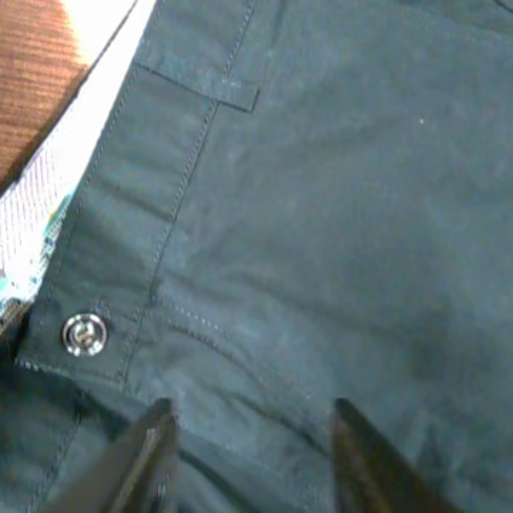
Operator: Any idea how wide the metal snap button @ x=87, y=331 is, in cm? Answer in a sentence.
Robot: The real-world width of the metal snap button @ x=87, y=331 is close to 1.6 cm.
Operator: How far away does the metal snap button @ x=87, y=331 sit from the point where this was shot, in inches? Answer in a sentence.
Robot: From where the picture was taken, the metal snap button @ x=87, y=331 is about 7.1 in away.
